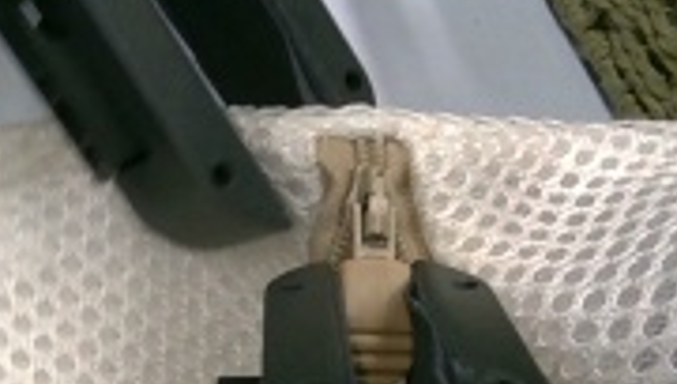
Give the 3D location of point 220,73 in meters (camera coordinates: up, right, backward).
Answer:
(0.017, -0.018, -0.124)

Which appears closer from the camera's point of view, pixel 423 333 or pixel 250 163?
pixel 423 333

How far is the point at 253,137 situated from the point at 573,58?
129 millimetres

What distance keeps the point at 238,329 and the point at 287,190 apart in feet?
0.065

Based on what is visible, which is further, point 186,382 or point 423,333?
point 186,382

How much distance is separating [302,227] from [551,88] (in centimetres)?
12.1

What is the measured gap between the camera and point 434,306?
0.267ft

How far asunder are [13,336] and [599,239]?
8.3 centimetres

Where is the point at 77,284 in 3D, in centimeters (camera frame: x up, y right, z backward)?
(-1.4, -3.9, -12.0)

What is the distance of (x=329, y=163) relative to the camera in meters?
0.098

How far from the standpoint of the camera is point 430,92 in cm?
19.9

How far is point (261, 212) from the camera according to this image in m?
0.099

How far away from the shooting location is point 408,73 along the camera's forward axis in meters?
0.202

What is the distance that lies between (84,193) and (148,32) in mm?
34

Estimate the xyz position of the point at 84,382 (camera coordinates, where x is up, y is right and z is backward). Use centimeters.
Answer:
(-2.5, -3.4, -10.5)

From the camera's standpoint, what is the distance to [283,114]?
11.3 cm

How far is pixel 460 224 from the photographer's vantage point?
0.322 ft

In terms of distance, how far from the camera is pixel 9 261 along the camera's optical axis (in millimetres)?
121

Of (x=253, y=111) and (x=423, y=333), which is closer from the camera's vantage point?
(x=423, y=333)

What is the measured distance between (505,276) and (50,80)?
0.060 m

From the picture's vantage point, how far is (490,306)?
0.082 meters
